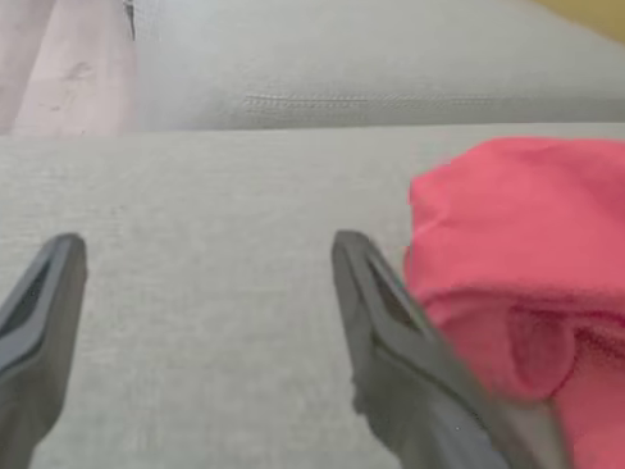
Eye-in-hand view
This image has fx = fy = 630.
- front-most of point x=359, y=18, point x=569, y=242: Point x=569, y=242.
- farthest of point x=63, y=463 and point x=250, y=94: Point x=250, y=94.
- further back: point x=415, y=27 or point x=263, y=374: Point x=415, y=27.
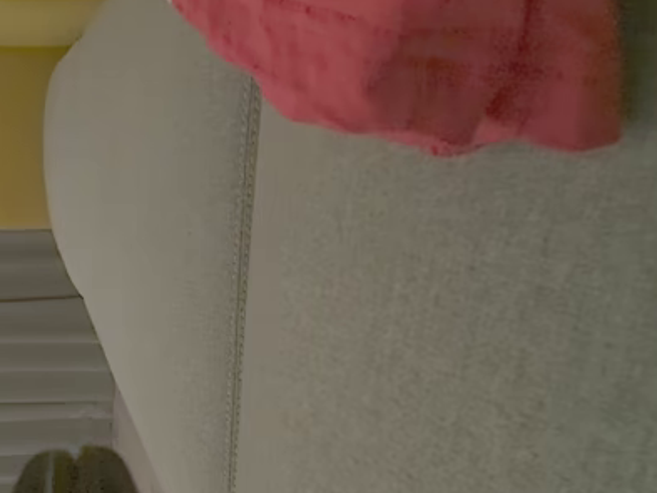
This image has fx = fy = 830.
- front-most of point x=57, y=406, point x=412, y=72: Point x=412, y=72.
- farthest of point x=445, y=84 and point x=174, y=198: Point x=174, y=198.
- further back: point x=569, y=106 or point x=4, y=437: Point x=4, y=437.
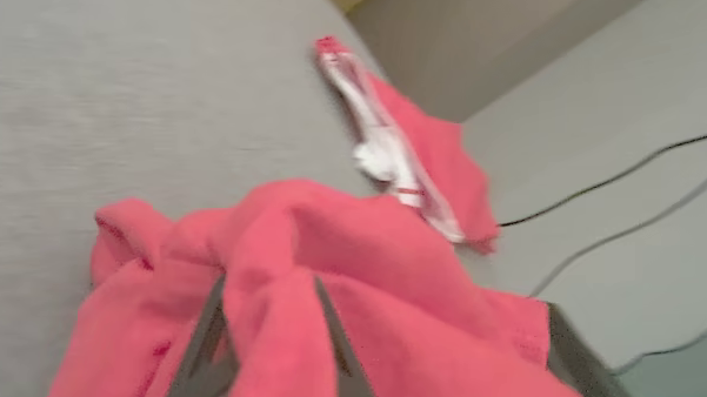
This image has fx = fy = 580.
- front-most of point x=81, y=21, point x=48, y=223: Point x=48, y=223.
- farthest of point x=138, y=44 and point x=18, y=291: Point x=138, y=44.
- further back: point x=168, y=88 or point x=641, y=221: Point x=641, y=221.
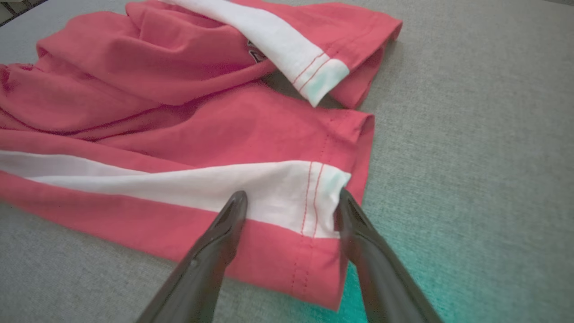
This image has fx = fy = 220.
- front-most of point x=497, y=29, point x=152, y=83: Point x=152, y=83.
